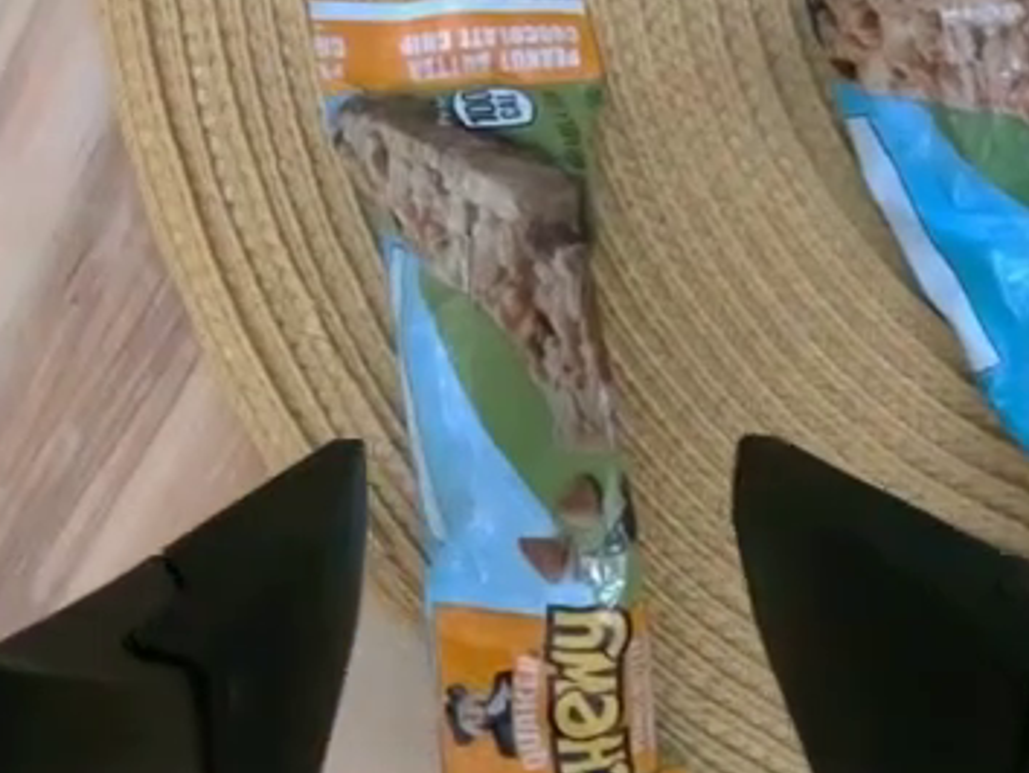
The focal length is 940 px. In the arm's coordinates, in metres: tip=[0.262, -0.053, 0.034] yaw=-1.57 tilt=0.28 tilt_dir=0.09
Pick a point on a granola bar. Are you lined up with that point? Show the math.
Granola bar: at (495, 312)
Where the gripper would land: (550, 445)
Error right in the picture ≈ -0.007 m
Error up in the picture ≈ 0.018 m
Picture right, in the arm's axes = (cos(yaw), sin(yaw)) = (cos(-1.57), sin(-1.57)) = (0.001, -1.000)
Picture up, in the arm's axes = (-sin(yaw), cos(yaw)) = (1.000, 0.001)
Move = error right * picture right + error up * picture up = -0.007 * (0.001, -1.000) + 0.018 * (1.000, 0.001) = (0.018, 0.007) m
New position = tip + move = (0.262, -0.053) + (0.018, 0.007) = (0.280, -0.046) m
Distance to move = sqrt(0.018^2 + 0.007^2) = 0.019 m
Lined up (within 0.02 m)? 0.019 < 0.02, so yes
